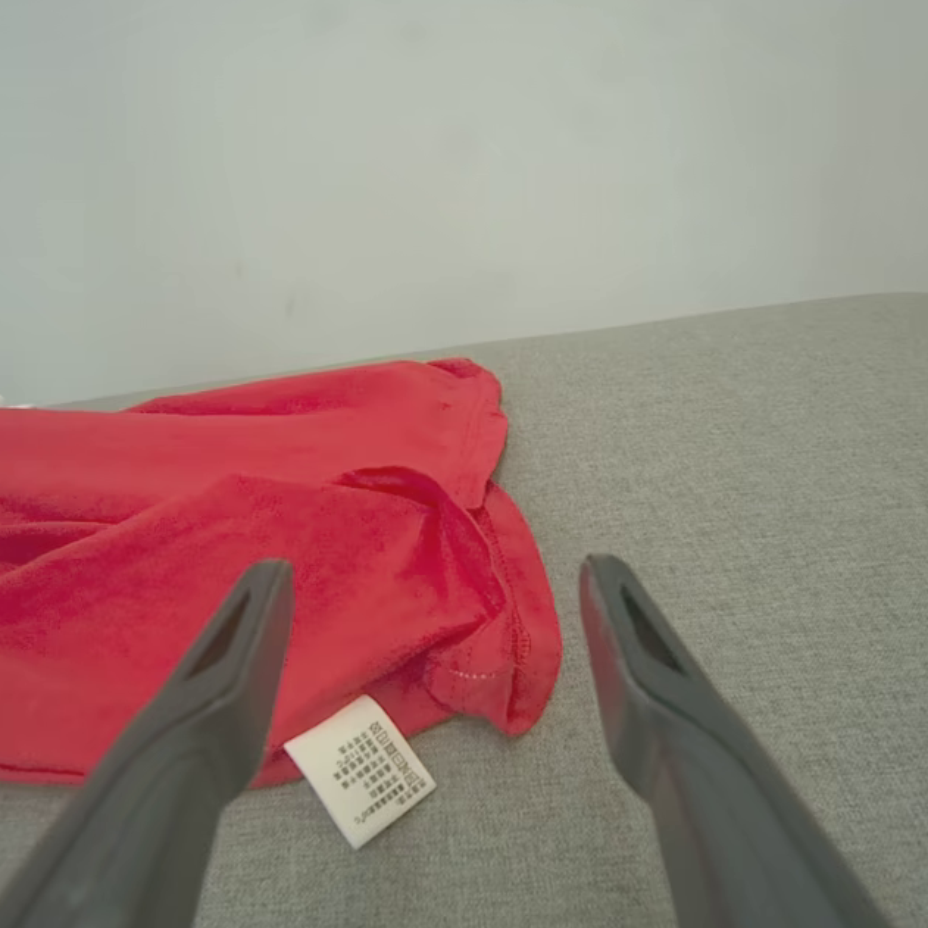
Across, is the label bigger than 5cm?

Nope.

